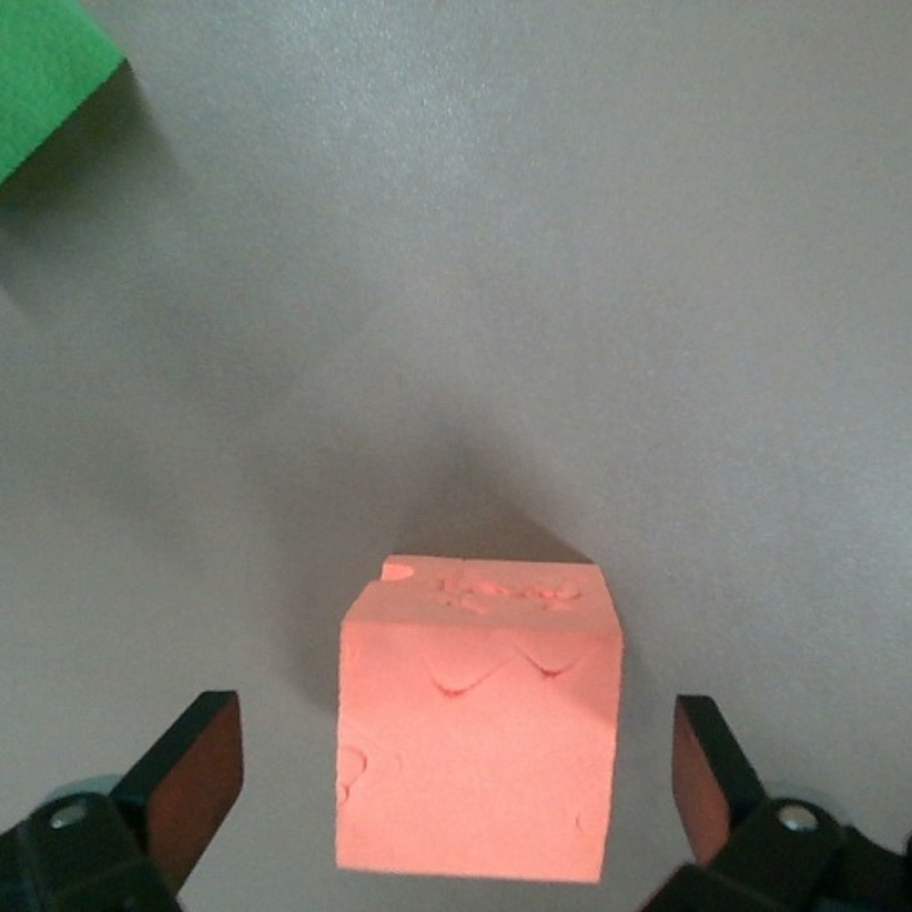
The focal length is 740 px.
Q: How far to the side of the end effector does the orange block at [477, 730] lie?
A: Taken left-right from the claw, the orange block at [477, 730] is located 0.5 cm to the right.
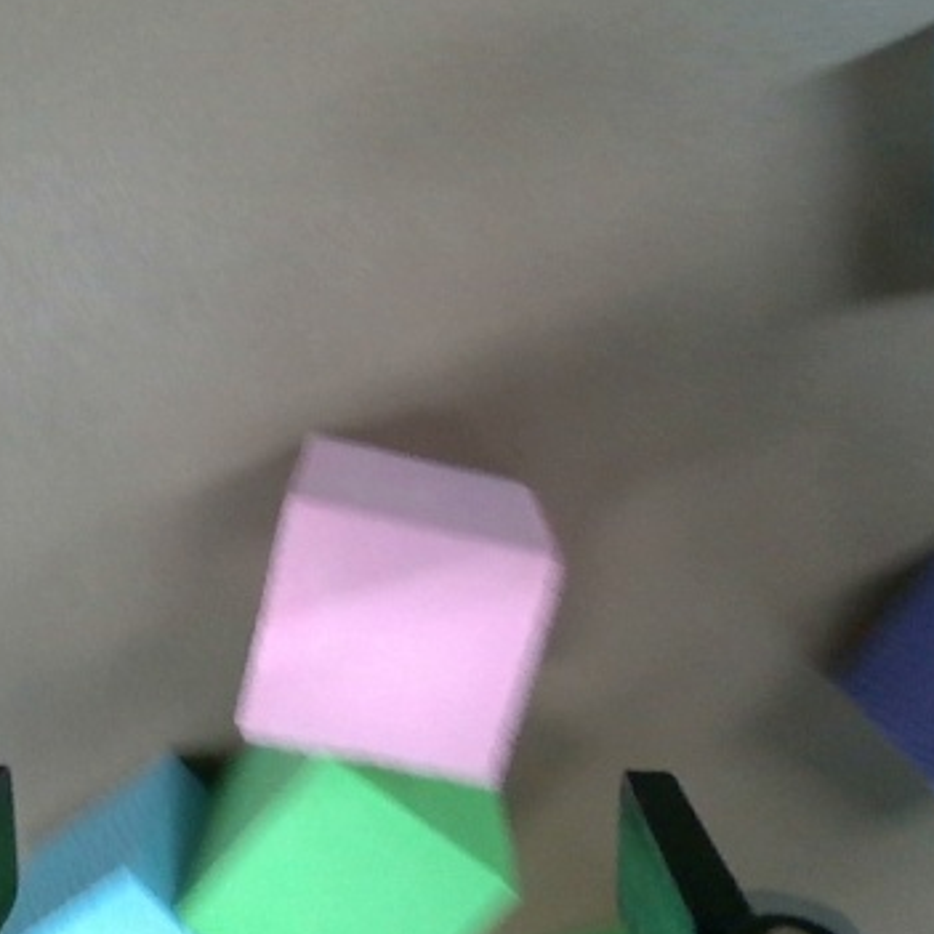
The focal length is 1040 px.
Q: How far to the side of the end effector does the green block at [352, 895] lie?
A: Taken left-right from the claw, the green block at [352, 895] is located 0.3 cm to the right.
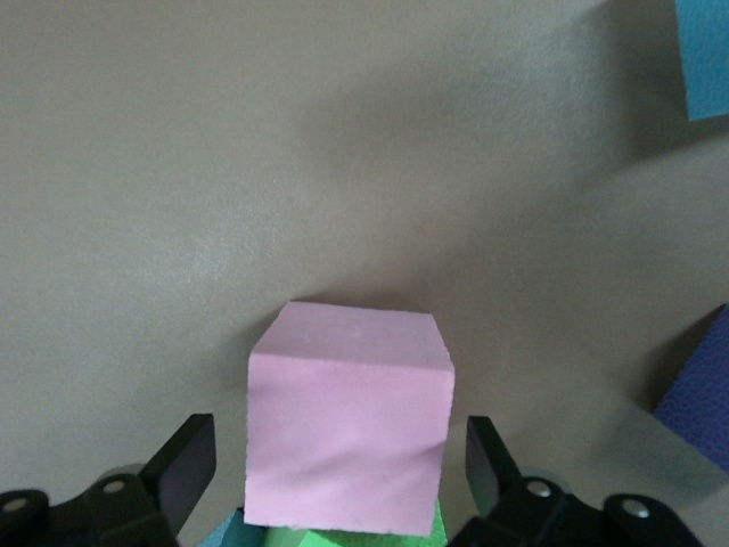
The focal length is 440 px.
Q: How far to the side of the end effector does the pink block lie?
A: Taken left-right from the claw, the pink block is located 0.4 cm to the right.
